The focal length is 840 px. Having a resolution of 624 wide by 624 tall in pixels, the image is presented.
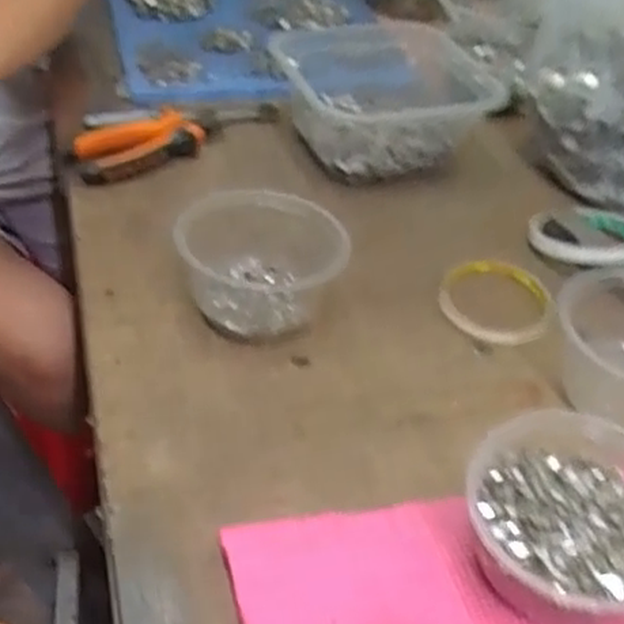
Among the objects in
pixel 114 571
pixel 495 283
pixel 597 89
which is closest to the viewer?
pixel 114 571

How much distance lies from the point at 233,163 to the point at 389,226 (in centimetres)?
15.1

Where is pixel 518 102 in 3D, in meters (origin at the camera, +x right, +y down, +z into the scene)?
(0.200, -0.203, 0.847)

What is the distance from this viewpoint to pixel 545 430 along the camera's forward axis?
17.52 inches

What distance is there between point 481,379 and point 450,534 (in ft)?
0.473

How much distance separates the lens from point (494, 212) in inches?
31.17

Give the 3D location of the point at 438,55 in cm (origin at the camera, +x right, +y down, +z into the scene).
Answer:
(12.5, -25.6, 86.5)

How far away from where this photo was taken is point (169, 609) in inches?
16.42

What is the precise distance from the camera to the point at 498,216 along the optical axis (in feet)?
2.611

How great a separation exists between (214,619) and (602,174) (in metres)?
0.498

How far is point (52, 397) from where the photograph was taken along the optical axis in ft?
2.669

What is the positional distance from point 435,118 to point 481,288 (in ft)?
0.511

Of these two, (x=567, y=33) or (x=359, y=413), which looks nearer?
(x=359, y=413)

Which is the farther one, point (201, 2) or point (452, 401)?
point (201, 2)

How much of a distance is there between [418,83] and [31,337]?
0.458 metres

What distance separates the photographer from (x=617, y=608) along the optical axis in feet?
1.241

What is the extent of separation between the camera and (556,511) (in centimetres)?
41.8

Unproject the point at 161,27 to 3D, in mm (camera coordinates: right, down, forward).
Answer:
(-174, -324, 968)

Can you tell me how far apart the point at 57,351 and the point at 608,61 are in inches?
21.69

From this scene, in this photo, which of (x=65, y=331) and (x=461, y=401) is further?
(x=65, y=331)

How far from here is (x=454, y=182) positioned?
75.3cm

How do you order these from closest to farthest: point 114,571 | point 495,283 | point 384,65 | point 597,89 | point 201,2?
1. point 114,571
2. point 495,283
3. point 597,89
4. point 384,65
5. point 201,2

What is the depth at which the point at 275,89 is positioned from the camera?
86.0 cm
